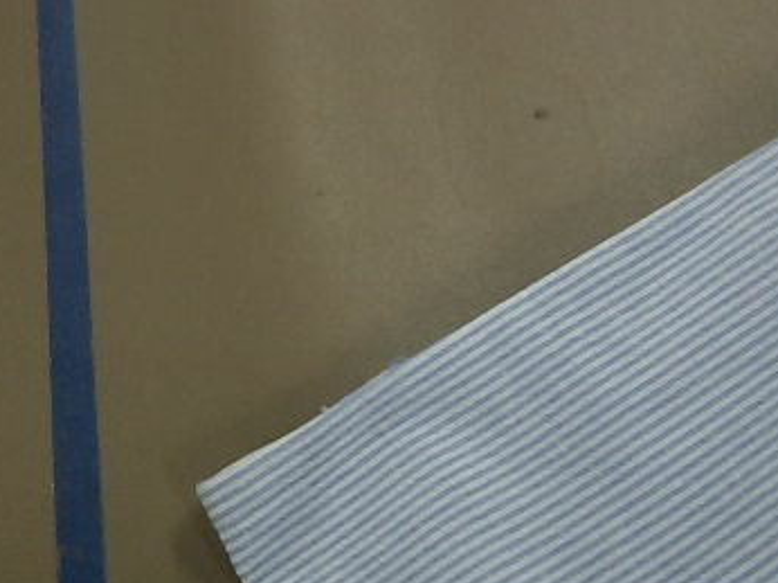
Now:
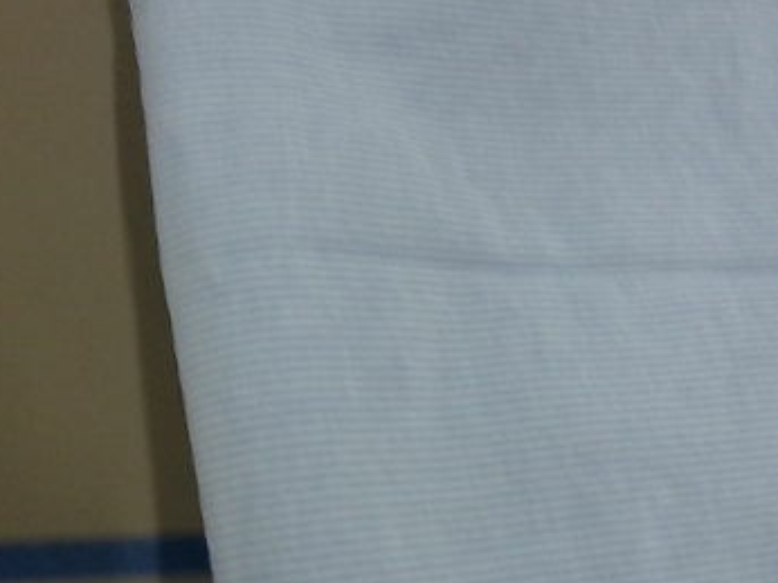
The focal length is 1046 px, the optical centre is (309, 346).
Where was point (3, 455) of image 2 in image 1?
out of view
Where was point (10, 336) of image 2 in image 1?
out of view
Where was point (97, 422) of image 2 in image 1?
out of view
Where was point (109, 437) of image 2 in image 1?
out of view
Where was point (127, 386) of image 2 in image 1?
out of view
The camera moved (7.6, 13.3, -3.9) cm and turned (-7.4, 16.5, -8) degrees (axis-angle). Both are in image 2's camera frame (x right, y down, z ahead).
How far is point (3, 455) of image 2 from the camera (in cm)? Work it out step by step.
In image 1: out of view, so can't triangulate
Depth by eye ≈ 23.6 cm
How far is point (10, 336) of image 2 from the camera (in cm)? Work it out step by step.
In image 1: out of view, so can't triangulate
Depth by eye ≈ 24.3 cm
